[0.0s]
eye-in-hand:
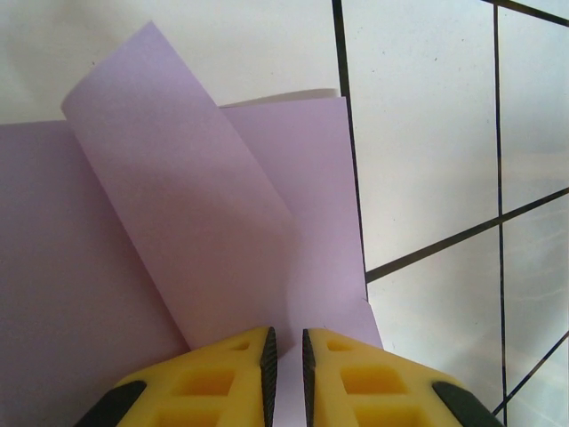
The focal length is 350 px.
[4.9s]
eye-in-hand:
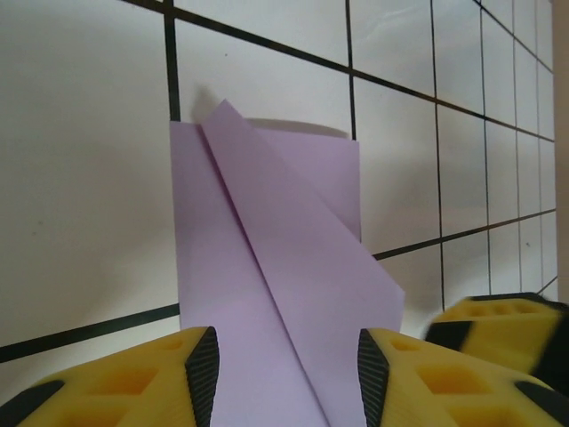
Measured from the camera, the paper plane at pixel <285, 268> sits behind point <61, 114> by 46 millimeters.
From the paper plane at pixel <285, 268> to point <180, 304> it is 43 millimeters.
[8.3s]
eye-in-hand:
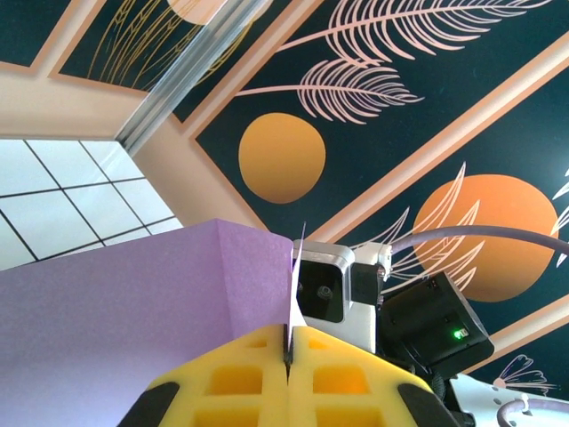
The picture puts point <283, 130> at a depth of 687 millimeters.
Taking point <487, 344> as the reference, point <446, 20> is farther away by 326 millimeters.
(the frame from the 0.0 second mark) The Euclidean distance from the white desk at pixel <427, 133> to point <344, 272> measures 64 millimeters.
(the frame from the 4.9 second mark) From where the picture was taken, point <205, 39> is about 126 millimeters away.
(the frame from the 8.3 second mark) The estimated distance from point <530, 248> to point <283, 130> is 489 millimeters.
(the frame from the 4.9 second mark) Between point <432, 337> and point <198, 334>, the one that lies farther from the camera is point <432, 337>.
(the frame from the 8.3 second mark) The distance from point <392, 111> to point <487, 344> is 470 millimeters.
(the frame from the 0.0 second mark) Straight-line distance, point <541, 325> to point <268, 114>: 220 millimeters.
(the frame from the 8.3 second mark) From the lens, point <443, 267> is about 645 millimeters away.
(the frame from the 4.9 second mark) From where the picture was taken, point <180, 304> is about 119 millimeters away.
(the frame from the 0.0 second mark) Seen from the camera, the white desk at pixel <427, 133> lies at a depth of 132 millimeters.
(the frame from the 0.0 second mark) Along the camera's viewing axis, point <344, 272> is 108 millimeters out.
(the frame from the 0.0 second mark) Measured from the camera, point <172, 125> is 75 millimeters away.
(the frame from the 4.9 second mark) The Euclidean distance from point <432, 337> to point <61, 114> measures 182 millimeters.
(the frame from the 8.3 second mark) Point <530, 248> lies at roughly 601 millimeters from the camera.
